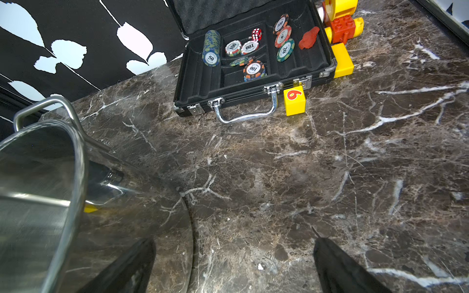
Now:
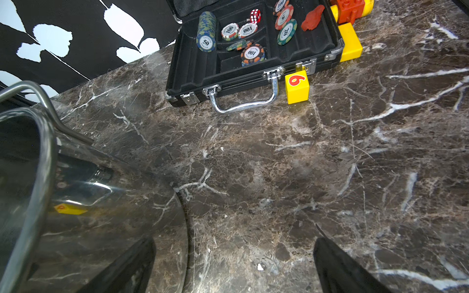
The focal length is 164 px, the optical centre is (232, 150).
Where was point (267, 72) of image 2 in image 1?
[267, 87]
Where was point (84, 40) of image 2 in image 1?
[97, 54]
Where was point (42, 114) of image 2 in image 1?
[70, 125]
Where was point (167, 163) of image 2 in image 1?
[173, 169]
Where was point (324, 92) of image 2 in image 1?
[319, 105]
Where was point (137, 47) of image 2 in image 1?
[146, 61]
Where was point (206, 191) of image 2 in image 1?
[210, 195]
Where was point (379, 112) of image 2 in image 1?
[369, 124]
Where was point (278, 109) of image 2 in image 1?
[277, 121]
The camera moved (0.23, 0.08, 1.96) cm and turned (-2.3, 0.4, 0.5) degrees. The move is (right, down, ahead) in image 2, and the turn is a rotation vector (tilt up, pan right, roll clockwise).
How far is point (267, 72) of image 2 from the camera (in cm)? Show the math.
Same point in image 1: (267, 87)
Lens distortion: small, but non-square pixels can throw off triangulation
Depth ≈ 23.6 cm
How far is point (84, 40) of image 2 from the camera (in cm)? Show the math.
Same point in image 1: (97, 54)
Lens distortion: small, but non-square pixels can throw off triangulation
Depth ≈ 44.1 cm
